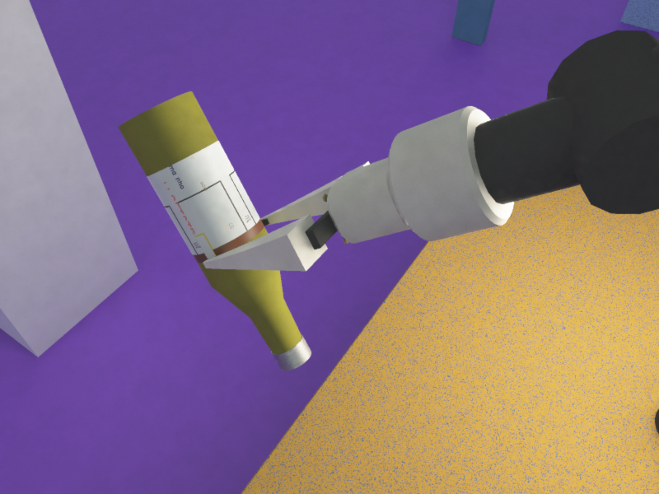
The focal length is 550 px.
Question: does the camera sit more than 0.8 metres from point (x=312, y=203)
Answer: No.

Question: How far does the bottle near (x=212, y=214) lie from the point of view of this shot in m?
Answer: About 0.404 metres.

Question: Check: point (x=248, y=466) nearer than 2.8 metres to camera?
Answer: Yes.

